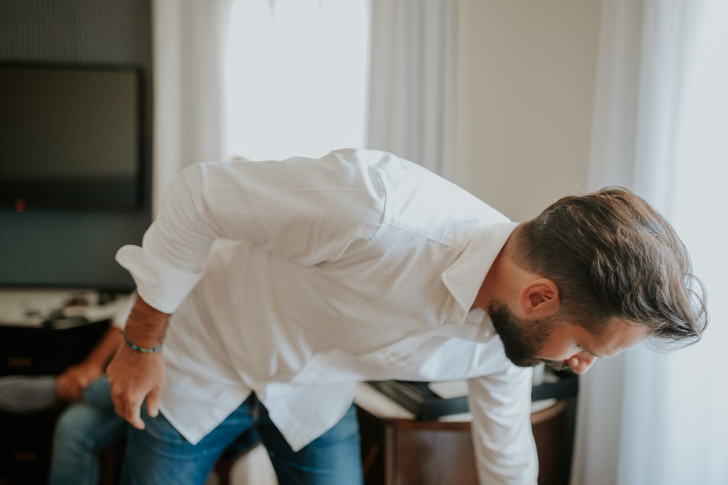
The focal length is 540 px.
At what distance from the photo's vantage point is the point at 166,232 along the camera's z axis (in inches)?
38.9

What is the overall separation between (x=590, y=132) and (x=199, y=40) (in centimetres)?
168

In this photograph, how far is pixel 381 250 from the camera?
0.92 metres

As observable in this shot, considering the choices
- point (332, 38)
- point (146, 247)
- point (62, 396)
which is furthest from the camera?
point (332, 38)

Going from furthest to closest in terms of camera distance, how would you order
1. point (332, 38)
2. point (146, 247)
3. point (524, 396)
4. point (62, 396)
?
point (332, 38) > point (62, 396) > point (524, 396) > point (146, 247)

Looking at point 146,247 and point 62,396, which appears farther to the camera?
point 62,396

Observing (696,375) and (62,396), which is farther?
(62,396)

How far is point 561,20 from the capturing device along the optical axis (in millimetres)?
1721

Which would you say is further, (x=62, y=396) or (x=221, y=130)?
(x=221, y=130)

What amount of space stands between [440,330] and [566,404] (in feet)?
2.75

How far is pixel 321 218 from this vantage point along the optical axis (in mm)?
888

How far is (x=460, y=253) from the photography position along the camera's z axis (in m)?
0.96

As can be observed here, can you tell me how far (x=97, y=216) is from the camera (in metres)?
2.63

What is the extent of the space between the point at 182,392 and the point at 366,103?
1.39 metres

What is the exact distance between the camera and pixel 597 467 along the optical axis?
1.52 m

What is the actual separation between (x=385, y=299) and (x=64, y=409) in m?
1.63

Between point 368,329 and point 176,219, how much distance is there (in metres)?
0.41

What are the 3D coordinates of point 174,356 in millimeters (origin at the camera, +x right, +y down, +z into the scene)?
(-424, 254, 1209)

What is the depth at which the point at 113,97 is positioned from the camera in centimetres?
247

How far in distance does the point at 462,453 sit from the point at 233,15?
1.96 m

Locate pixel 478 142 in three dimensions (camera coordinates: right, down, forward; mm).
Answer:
(423, -371, 2006)

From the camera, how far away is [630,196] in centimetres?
87

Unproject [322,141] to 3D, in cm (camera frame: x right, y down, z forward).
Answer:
(-17, -42, 223)
